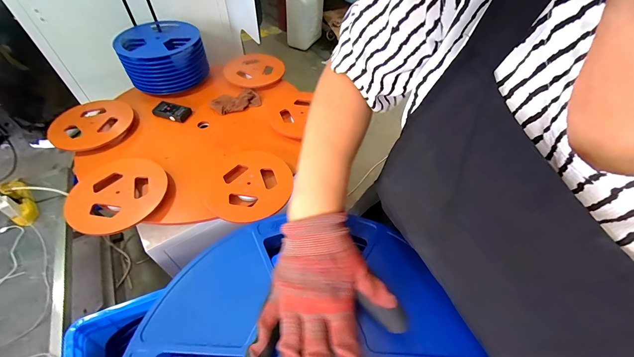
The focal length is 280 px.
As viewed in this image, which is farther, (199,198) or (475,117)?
(199,198)

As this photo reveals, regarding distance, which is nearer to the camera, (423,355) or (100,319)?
(423,355)

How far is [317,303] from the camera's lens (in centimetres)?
24.6

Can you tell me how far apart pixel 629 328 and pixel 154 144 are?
1.17m

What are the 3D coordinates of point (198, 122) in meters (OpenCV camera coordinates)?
(-0.470, -0.220, 1.115)

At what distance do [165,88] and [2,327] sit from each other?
898 millimetres

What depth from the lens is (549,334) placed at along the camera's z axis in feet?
0.56

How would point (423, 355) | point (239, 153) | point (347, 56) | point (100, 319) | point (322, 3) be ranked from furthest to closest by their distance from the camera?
1. point (322, 3)
2. point (239, 153)
3. point (100, 319)
4. point (347, 56)
5. point (423, 355)

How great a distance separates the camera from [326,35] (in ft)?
8.14

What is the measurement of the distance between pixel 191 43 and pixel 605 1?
1.28 meters

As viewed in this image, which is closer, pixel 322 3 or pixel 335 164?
pixel 335 164

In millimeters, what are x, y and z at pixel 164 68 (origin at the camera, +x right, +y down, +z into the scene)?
(-612, -442, 1134)

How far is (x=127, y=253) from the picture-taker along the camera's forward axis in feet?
4.15

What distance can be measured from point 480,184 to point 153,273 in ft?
4.67

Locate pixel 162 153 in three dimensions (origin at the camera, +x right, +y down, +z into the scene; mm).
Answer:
(-551, -88, 1004)

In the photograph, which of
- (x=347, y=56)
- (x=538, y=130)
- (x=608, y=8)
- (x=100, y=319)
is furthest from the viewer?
(x=100, y=319)

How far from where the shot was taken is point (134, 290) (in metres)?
1.22

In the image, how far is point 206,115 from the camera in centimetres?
113.7

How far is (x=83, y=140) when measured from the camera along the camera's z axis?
100.3cm

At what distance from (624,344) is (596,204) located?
7.4 cm

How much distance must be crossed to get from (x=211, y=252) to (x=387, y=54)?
0.29 metres

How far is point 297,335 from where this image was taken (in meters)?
0.24

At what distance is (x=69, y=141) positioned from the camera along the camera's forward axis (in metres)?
0.99
